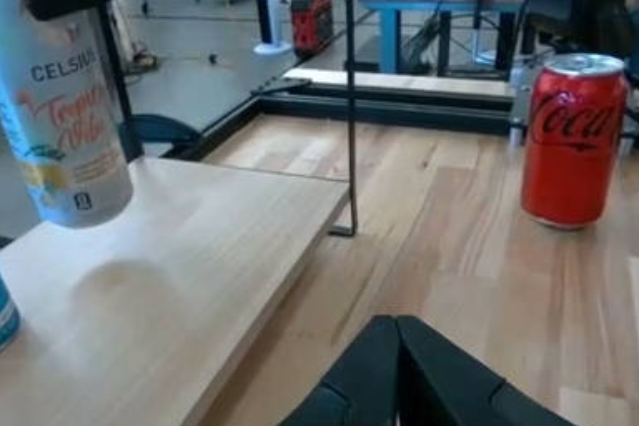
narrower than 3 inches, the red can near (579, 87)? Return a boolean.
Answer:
true
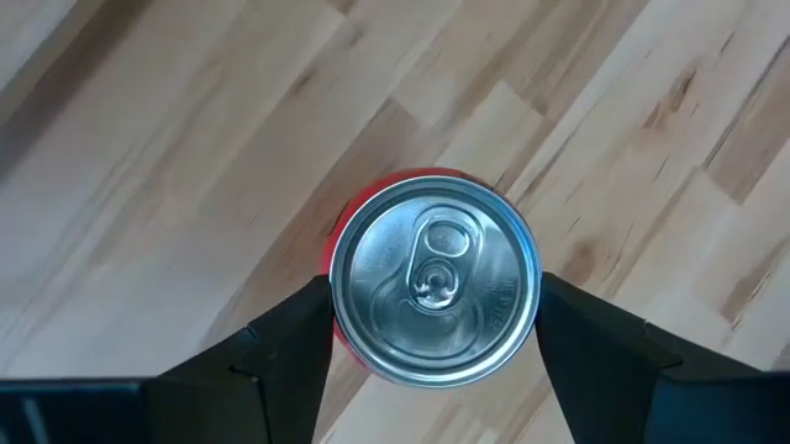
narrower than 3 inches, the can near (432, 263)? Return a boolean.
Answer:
true
